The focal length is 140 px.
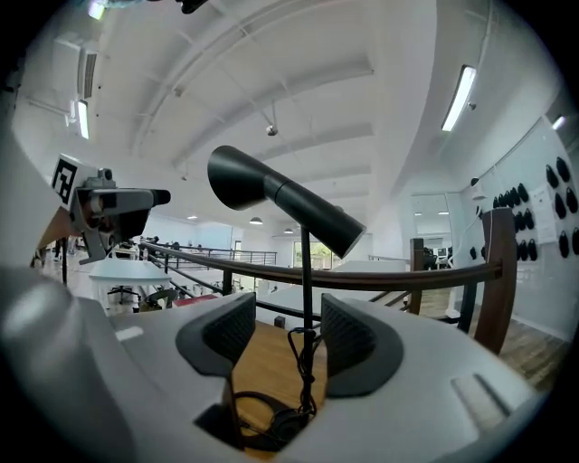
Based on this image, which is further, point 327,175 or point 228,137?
point 327,175

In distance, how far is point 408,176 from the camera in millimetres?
1645

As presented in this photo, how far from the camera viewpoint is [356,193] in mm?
5553

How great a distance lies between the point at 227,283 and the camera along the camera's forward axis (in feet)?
3.18

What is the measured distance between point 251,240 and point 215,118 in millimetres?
5233

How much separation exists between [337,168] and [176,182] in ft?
21.02

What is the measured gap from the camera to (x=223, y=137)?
3120 millimetres

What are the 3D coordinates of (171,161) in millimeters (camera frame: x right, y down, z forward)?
(-4079, -2371, 3715)

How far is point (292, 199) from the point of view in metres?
0.19

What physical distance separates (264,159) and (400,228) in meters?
4.17

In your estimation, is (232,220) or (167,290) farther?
(232,220)

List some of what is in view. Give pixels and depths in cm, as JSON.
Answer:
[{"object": "stem", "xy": [306, 270], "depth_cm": 18.0}]

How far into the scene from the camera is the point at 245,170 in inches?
8.80

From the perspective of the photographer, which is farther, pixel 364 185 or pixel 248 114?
pixel 364 185

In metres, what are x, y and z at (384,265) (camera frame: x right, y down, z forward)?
(1.518, 0.575, 1.821)

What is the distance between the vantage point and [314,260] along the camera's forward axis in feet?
21.92

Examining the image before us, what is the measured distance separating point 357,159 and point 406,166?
2.69 metres

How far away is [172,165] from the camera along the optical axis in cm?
389.1
